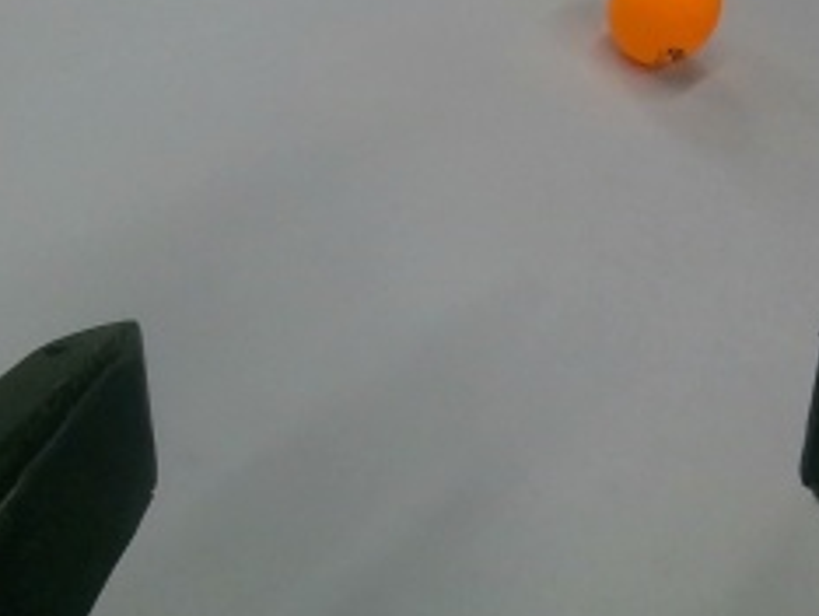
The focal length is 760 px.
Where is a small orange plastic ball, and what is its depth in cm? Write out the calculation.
Location: (666, 5)
Edges: (607, 8), (722, 8)
Apparent size = 722 - 607 = 115 px
Real size ≈ 4.0 cm
Depth = focal length * real size / apparent size = 760 * 4.0 / 115 = 26.4 cm
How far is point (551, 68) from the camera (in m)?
0.284
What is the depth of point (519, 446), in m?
0.194
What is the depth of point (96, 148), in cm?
23.5
